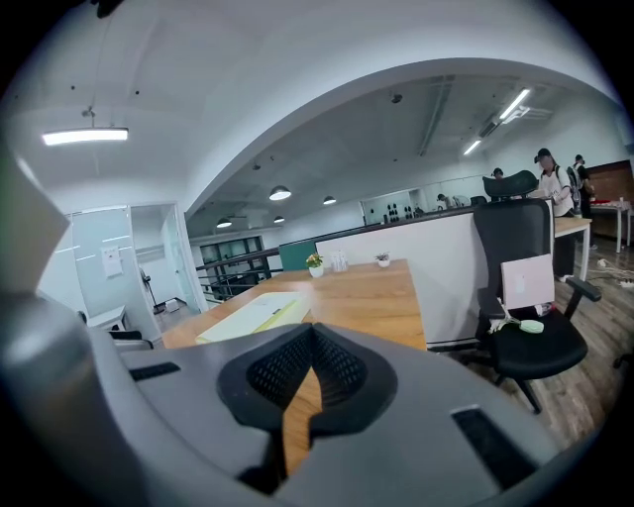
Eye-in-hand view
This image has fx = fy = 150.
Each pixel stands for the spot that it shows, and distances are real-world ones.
The distance separating the spot at pixel (370, 247) and the spot at pixel (222, 215) is roughly 5.84 metres.
The spot at pixel (407, 304) and the spot at pixel (416, 318) are 0.08 metres apart.
The camera sees the spot at pixel (370, 247) at a depth of 0.92 metres.
Measured from the camera, the spot at pixel (222, 215) is 5.06 metres away.
The distance from the camera to the spot at pixel (376, 300) is 0.48 metres.
The camera is separated from the spot at pixel (416, 318) by 0.33 metres.
